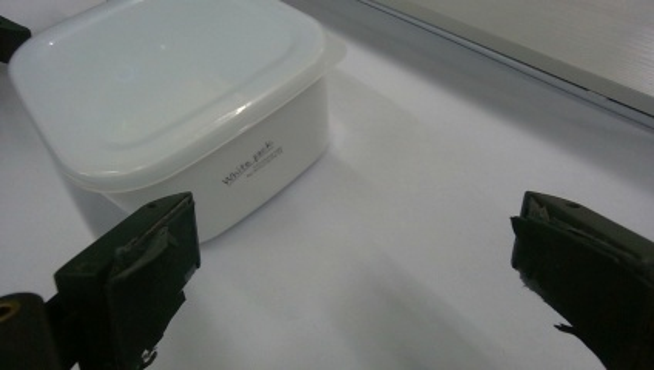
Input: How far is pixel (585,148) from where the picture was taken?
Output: 17.4 cm
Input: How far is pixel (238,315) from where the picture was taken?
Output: 14.2 cm
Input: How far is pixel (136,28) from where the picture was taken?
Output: 15.5 cm
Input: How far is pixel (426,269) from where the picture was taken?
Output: 14.6 cm
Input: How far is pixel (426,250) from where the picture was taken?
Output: 15.1 cm
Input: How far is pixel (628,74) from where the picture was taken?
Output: 17.9 cm
